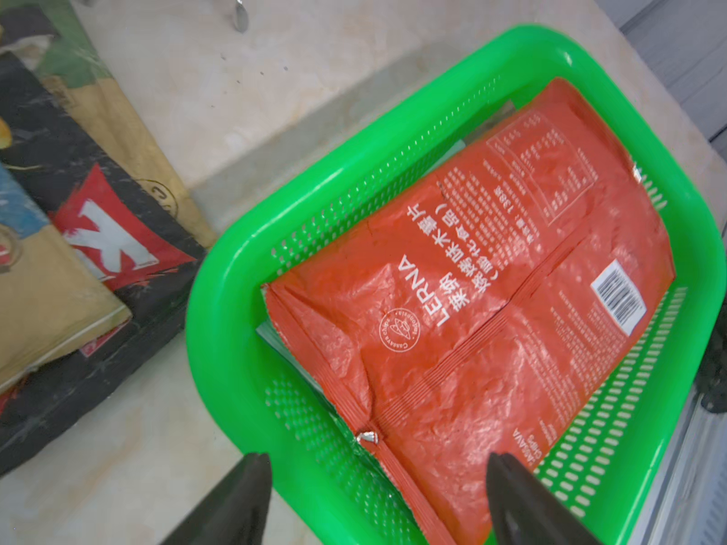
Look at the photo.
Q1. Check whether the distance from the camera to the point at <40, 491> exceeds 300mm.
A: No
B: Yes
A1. A

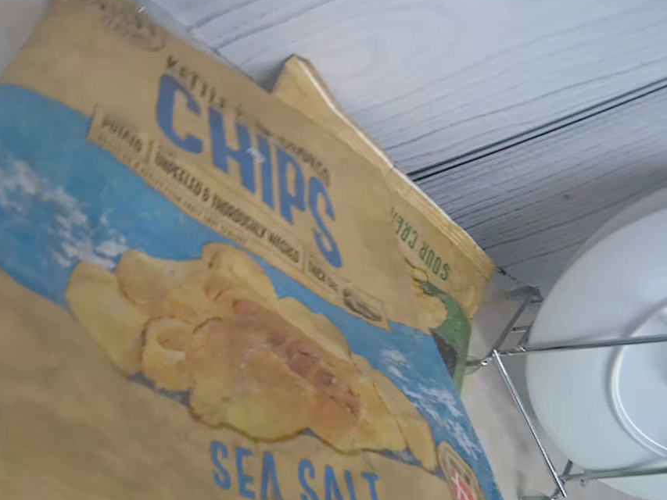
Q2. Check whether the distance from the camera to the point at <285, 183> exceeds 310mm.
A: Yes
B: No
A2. B

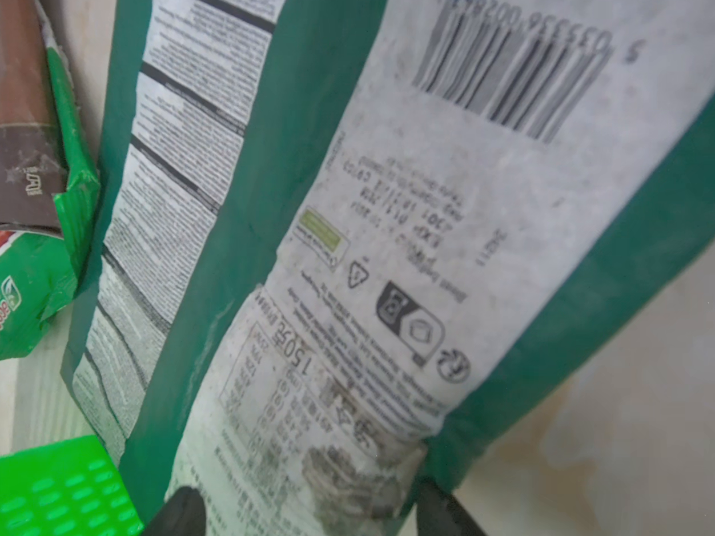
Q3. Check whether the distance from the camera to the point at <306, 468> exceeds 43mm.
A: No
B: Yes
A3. B

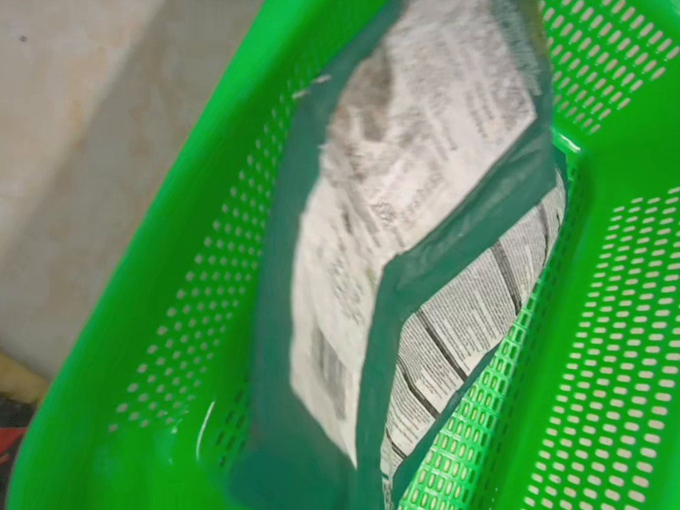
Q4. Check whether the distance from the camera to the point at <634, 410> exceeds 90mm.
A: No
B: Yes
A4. B

